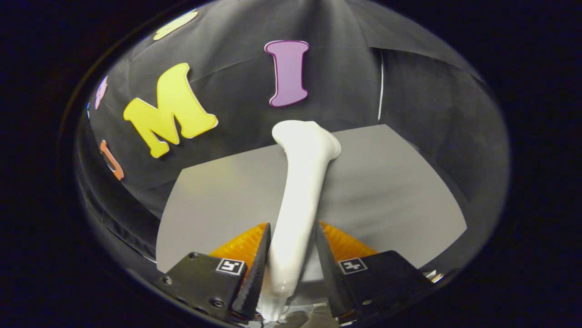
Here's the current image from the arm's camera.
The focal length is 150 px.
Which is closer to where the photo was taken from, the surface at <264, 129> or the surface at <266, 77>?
the surface at <266, 77>
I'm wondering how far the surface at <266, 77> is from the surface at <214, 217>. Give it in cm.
roughly 47.0 centimeters
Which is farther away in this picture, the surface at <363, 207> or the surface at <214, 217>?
the surface at <214, 217>
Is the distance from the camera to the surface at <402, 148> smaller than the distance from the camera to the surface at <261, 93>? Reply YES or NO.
YES
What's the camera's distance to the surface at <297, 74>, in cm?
roughly 41.3 centimeters
